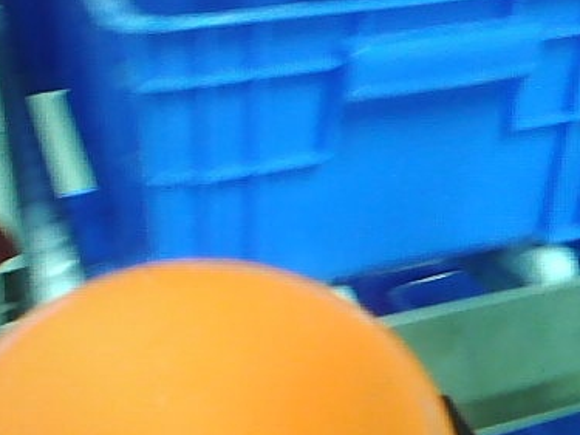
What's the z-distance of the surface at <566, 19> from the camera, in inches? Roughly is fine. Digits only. 17
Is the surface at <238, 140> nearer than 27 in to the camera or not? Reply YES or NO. YES
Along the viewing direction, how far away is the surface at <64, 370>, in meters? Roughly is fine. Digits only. 0.09
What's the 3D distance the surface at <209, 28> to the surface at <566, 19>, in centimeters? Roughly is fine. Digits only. 19
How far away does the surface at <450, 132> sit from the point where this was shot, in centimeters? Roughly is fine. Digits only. 43
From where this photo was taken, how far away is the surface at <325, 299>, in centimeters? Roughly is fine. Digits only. 10
